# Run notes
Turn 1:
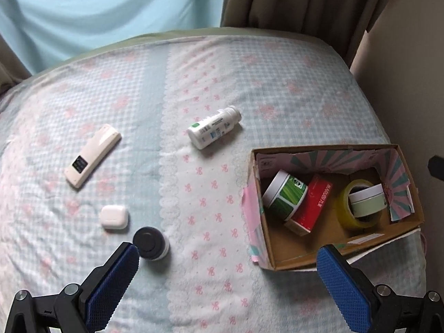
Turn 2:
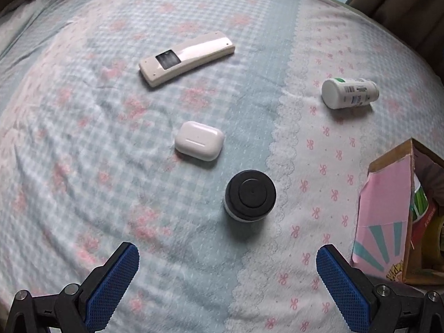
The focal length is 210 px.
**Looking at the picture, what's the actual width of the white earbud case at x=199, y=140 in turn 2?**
59 mm

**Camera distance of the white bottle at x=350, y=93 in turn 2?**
261 mm

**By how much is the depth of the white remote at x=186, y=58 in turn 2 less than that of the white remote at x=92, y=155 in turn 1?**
101 mm

